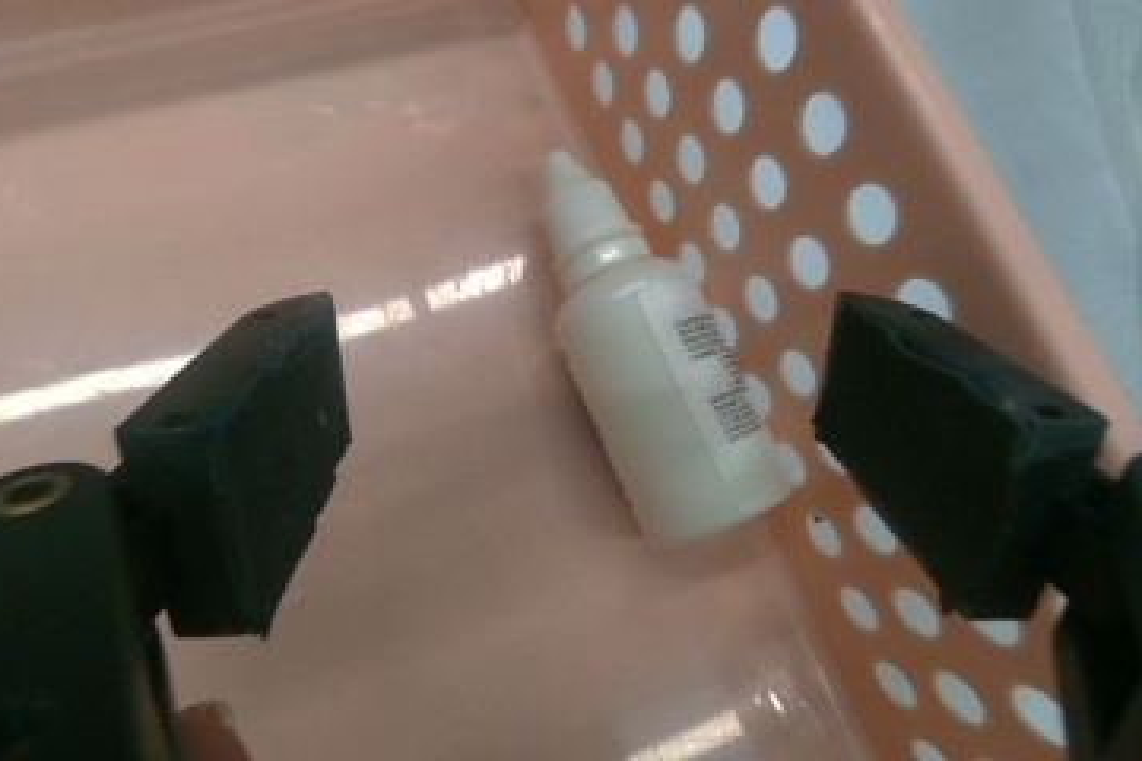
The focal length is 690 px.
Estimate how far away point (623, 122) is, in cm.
14.7
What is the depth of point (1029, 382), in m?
0.072
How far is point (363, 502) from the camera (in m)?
0.139
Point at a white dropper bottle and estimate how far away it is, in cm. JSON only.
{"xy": [667, 401], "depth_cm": 12.5}
